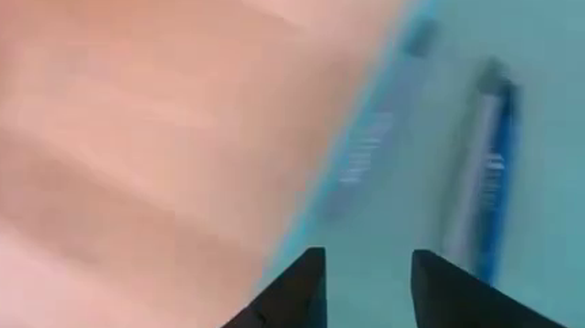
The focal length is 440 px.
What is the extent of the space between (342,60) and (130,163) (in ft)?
0.333

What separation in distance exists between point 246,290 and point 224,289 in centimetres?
1.0

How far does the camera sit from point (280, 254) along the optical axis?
0.647 ft

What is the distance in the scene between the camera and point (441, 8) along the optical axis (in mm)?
170

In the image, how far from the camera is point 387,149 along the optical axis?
7.18 inches

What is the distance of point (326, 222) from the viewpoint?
19.2 cm

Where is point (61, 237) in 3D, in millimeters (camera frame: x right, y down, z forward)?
(-106, 34, 209)

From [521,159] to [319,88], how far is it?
88 millimetres

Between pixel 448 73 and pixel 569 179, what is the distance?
6.6cm

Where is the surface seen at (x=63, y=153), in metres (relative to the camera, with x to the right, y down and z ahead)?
(-0.100, -0.004, 0.202)

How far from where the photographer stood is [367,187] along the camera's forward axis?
0.186 metres

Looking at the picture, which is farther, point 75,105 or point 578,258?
point 75,105

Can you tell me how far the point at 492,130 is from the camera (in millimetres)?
174

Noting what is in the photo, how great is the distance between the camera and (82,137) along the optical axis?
0.654 feet

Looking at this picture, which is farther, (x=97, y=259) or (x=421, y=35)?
(x=97, y=259)

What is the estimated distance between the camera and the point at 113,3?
187 mm

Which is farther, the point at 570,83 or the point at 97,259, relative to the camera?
the point at 97,259

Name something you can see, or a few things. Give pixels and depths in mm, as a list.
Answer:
- blue pen [487, 175]: 176 mm
